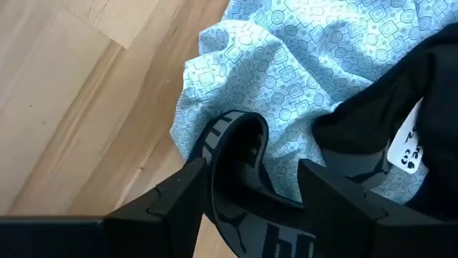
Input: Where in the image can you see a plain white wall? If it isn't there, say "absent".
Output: absent
Input: Would the tool's pointing direction hit within 0.8 inches of the light blue cloth located at (300, 79)? (yes/no)
If it isn't there, say "absent".
Output: No.
Input: Moving forward 2 inches along where it's aimed, does the hand stay short of the black-and-grey lettered waistband located at (236, 161)? (yes/no)
If it isn't there, say "absent".
Output: No.
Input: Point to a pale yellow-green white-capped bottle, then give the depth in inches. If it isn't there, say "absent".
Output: absent
